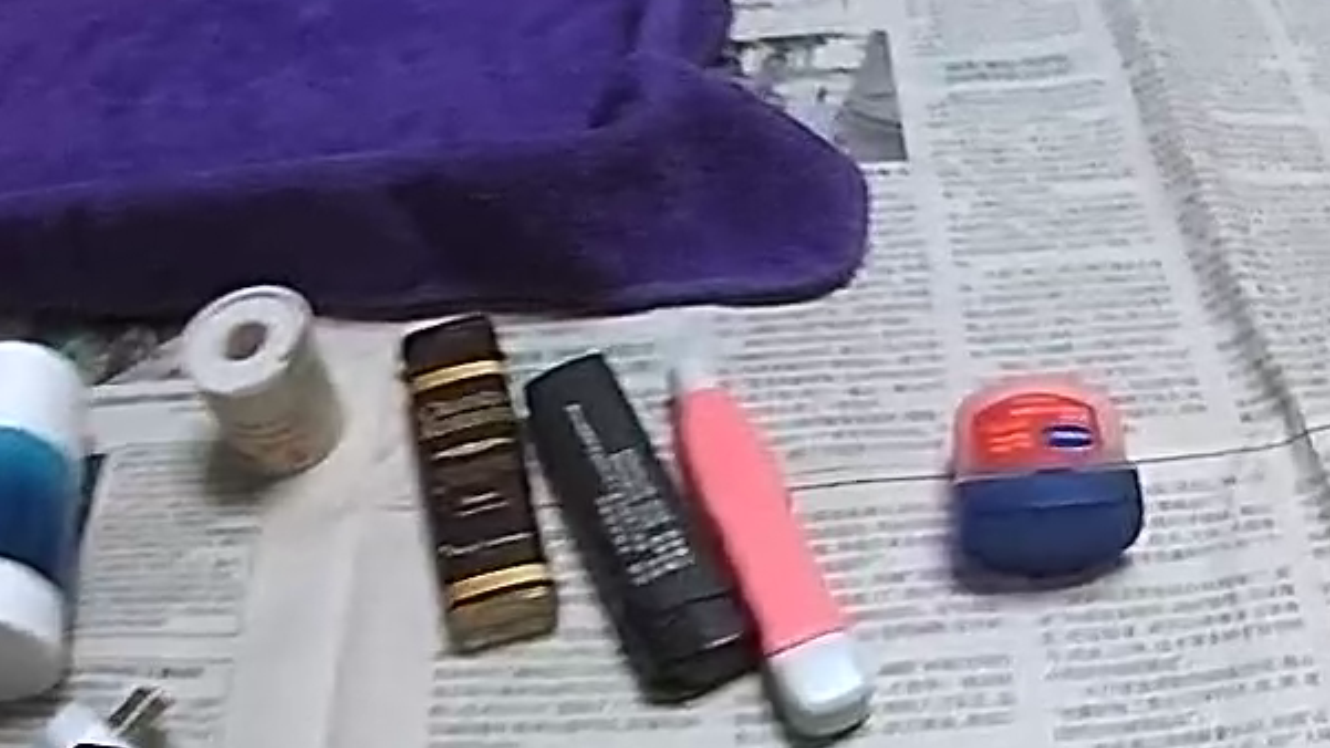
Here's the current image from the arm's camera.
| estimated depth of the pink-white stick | 0.254 m. |
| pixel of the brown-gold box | x=476, y=512 |
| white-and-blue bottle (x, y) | x=1, y=523 |
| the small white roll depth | 0.268 m. |
